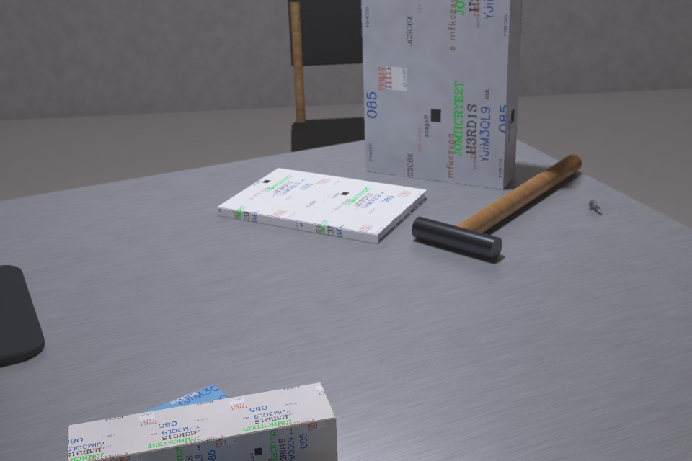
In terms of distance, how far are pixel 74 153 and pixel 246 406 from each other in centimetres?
361.9

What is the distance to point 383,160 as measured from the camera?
4.421 ft

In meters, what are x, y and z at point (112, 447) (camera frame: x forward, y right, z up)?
(0.627, -0.156, -0.146)

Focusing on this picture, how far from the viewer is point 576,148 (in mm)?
3922

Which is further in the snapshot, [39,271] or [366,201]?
[366,201]

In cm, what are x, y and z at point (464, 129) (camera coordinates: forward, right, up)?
(127.3, 16.2, 13.8)

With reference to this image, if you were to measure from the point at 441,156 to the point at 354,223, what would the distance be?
0.688 ft

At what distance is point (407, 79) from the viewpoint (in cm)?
128.2

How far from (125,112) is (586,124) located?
2.202 metres

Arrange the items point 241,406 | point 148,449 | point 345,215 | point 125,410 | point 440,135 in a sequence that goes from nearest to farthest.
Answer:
point 148,449, point 241,406, point 125,410, point 345,215, point 440,135

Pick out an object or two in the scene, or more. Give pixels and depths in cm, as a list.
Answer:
- hammer (493, 214): 115.5 cm

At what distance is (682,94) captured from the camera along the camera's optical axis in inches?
181.05

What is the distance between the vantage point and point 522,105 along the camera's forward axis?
4.520 m

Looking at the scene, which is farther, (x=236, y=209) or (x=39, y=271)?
(x=236, y=209)

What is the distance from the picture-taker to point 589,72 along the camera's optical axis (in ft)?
15.196

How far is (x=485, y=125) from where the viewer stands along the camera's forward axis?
1258mm

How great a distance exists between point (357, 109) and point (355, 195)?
3340mm

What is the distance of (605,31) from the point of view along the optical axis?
14.936ft
